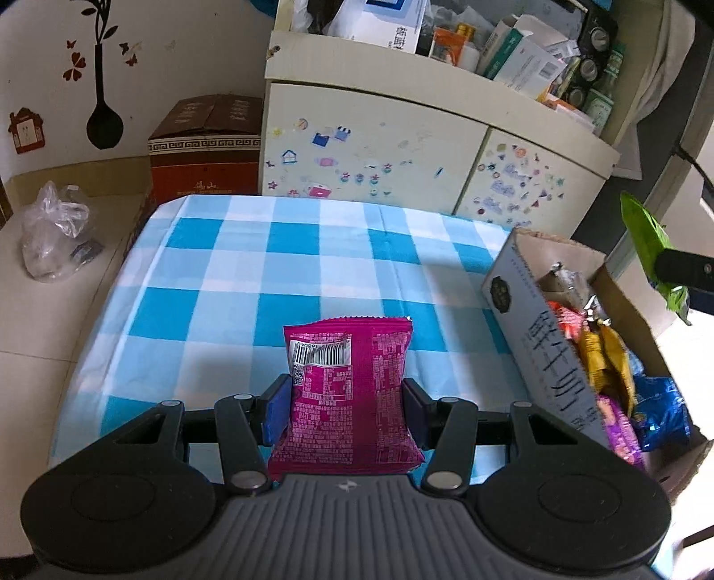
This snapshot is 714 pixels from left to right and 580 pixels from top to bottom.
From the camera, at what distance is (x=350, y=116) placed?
322 millimetres

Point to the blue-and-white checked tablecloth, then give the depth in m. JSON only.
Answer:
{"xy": [250, 277], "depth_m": 0.293}

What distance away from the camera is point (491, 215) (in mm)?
442

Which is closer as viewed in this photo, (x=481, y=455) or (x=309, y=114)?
(x=481, y=455)

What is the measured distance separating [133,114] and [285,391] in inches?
35.74

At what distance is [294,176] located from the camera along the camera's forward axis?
14.69 inches

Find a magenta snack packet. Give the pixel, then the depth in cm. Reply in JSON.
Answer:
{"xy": [350, 393], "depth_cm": 14.2}

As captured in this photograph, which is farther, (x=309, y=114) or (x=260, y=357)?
(x=309, y=114)

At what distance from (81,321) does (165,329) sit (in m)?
0.465

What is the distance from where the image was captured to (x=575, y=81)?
1.122 feet

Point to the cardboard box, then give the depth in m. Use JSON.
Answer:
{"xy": [522, 304], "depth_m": 0.271}

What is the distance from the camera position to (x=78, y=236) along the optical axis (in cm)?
53.4

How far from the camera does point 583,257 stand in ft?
1.071

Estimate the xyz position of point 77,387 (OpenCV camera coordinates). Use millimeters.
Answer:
(-211, 64, 189)

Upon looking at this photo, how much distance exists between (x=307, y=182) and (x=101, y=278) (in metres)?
0.537

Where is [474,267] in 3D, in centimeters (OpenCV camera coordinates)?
(14.8, -4.4, 36.7)

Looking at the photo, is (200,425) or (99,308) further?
(99,308)

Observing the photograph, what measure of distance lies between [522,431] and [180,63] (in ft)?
2.968

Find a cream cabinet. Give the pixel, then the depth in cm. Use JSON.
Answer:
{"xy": [379, 147], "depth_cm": 35.6}

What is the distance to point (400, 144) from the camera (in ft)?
1.163

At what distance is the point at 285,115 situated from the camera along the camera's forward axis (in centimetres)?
31.4

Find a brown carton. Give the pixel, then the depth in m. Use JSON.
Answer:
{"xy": [205, 143], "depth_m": 0.474}

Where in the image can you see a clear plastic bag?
(56,232)
